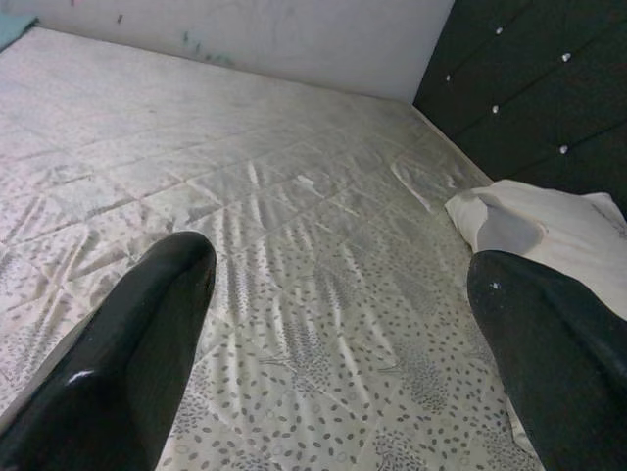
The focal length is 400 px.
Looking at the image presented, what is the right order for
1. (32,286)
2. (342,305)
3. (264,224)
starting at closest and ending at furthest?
(32,286)
(342,305)
(264,224)

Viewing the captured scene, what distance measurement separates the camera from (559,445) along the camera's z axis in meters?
0.071

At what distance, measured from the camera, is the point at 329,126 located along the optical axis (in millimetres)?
1078

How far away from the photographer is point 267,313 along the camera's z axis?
1.684 feet

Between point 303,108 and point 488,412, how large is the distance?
0.890m

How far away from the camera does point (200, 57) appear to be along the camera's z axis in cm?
120.7

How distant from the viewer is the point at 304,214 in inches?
28.14

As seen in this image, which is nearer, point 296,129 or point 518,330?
point 518,330

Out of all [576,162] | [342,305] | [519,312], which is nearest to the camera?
[519,312]

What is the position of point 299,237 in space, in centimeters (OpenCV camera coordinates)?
(-3.0, 0.4, 65.9)

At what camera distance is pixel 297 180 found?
80.3cm

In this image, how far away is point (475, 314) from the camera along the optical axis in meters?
0.103

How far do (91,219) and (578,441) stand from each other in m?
0.613

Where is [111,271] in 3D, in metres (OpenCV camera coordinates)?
(-0.257, 0.044, 0.498)

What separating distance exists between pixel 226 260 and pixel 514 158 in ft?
2.688

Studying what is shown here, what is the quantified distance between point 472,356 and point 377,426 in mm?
200

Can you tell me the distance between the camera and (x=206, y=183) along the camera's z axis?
2.310ft

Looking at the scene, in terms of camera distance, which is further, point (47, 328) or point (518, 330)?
point (47, 328)

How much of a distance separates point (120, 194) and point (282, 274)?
0.931 feet

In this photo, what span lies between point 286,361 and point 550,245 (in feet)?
1.403

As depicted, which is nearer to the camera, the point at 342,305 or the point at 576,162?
the point at 342,305

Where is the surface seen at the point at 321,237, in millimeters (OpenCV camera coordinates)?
(7, 4, 676)

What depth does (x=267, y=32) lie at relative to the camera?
1210mm
